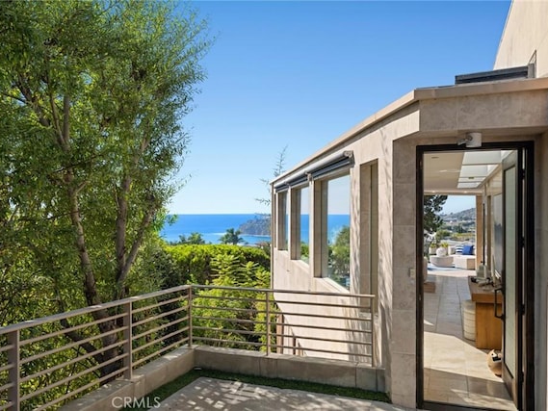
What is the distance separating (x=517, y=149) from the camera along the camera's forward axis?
394cm

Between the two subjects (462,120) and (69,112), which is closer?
(462,120)

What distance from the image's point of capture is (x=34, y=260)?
4.97 m

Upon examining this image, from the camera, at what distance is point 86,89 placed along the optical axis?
5794 mm

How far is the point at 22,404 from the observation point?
5.50 meters

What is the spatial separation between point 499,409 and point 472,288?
2.30 meters

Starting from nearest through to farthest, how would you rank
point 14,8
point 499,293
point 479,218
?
point 14,8 < point 499,293 < point 479,218

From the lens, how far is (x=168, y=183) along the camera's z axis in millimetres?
6964

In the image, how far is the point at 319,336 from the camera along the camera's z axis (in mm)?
7577

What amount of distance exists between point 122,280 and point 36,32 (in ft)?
13.5

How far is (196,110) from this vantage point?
7.32 meters

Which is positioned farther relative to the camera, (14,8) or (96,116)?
(96,116)

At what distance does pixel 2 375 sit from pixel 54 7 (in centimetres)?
433

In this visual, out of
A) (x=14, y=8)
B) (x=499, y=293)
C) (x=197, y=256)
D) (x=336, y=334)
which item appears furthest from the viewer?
(x=197, y=256)

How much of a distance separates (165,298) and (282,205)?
4.19m

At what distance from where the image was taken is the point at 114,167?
5.32 metres

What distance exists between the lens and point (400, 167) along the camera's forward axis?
167 inches

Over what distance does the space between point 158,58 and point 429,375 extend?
581cm

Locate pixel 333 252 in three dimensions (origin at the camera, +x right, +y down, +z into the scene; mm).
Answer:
(988, 783, 7028)

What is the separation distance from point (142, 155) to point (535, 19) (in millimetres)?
5204

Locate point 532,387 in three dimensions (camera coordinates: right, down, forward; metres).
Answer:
(2.32, 1.64, 3.86)

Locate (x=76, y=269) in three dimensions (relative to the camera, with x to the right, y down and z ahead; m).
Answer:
(-2.75, 0.89, 5.81)
